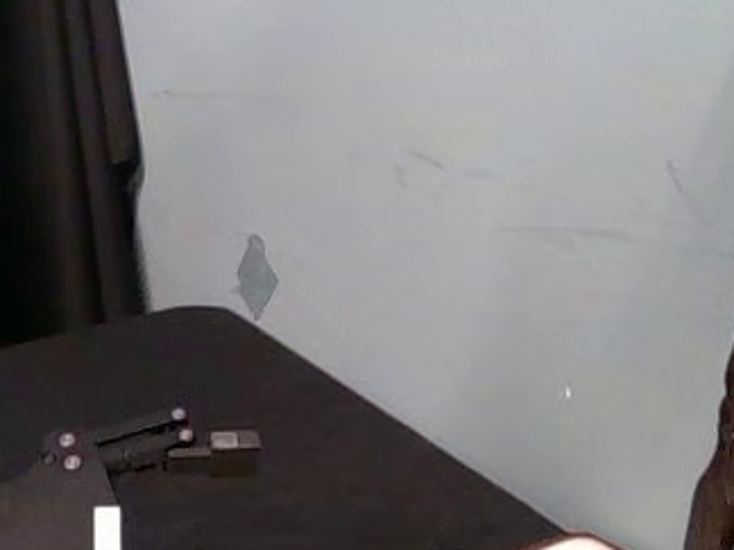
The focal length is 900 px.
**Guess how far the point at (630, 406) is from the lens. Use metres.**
~0.457 m

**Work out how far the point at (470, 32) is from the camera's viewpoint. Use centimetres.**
~49.3 cm

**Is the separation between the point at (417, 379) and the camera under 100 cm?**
yes

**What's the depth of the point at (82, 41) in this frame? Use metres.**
~0.852 m

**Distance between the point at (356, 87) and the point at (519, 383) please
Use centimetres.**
~21.5 cm

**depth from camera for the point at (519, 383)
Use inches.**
~20.3 in

